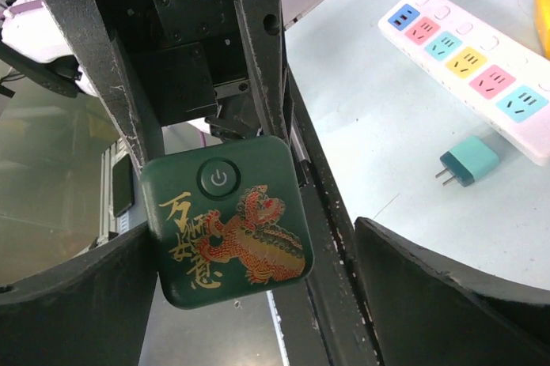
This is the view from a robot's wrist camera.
1. Which of the white power strip located at (530, 99) or the small teal plug located at (470, 160) leaves more empty space between itself and the top of the image?
The small teal plug.
2. Hit the small teal plug located at (470, 160) from its left side, as seen in the image: would it move toward the picture's middle?
No.
3. If you faced the camera, which of your ears, right or left, would be farther from the small teal plug located at (470, 160)?
Right.
4. If the white power strip located at (530, 99) is the target, which direction of camera turn would correct the aim, left or right?
Right.
